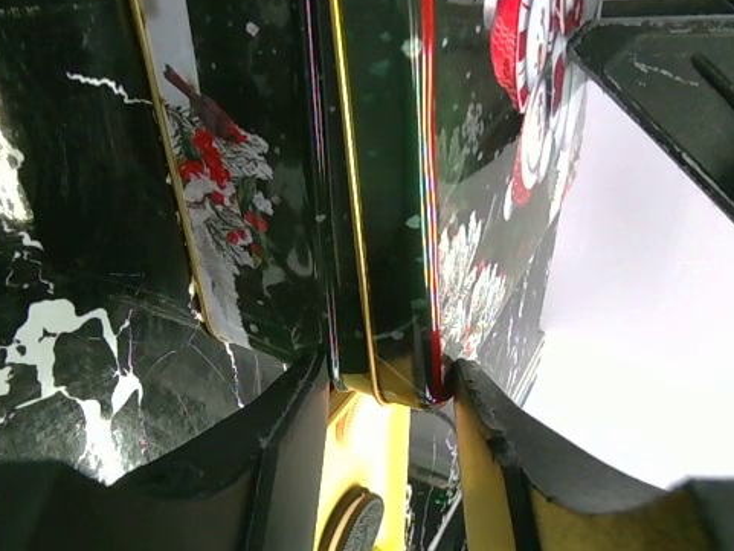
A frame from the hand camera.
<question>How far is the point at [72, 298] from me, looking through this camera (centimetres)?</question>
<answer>13</answer>
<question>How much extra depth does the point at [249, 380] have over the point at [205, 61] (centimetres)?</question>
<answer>8</answer>
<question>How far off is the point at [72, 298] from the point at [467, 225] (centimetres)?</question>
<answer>9</answer>
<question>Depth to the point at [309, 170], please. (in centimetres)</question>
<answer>12</answer>
